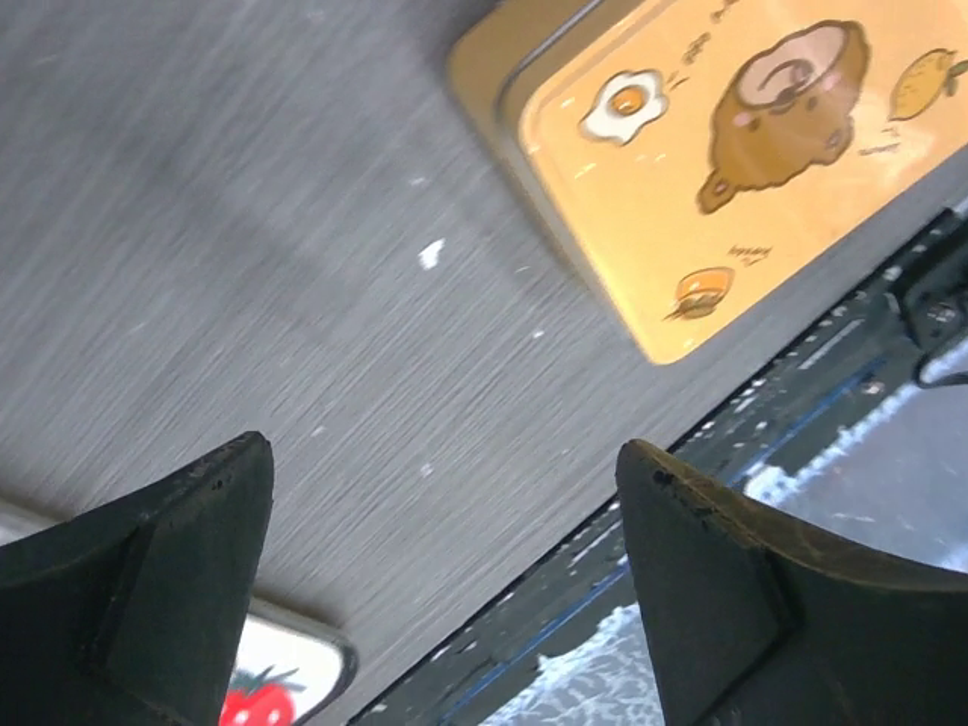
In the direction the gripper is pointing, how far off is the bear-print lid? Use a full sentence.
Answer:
The bear-print lid lies ahead of the gripper tips, along the gripper axis, by 8.1 cm.
